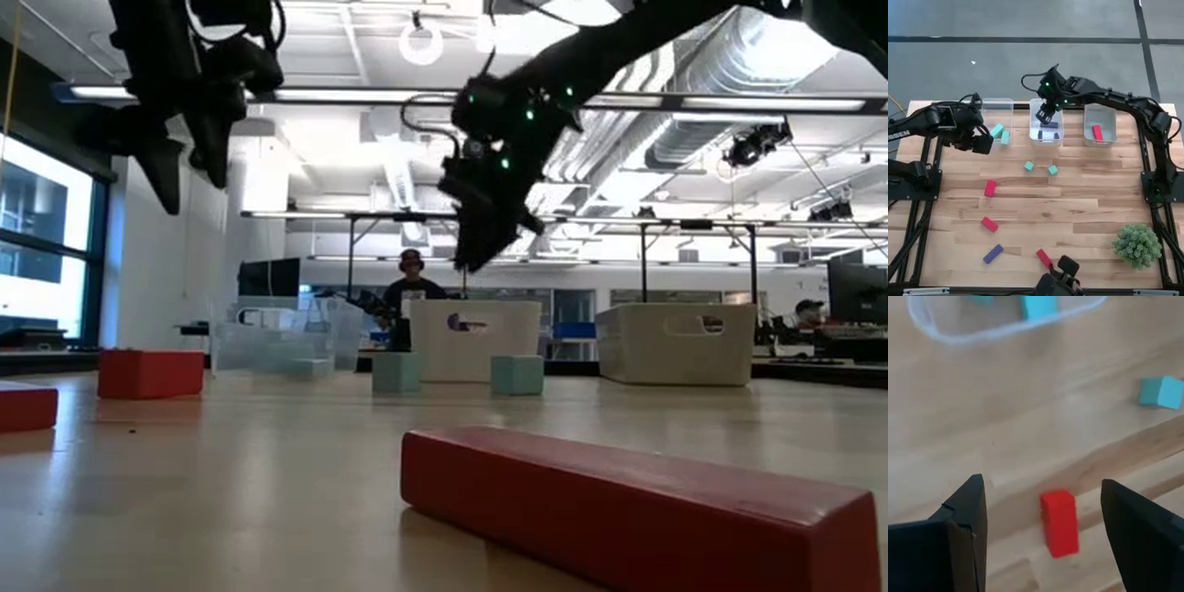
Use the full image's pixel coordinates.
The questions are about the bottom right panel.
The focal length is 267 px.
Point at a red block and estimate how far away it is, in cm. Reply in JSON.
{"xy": [1059, 524], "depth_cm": 26.6}
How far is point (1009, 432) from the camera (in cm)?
26.4
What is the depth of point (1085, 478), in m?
0.297
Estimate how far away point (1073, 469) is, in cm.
29.0
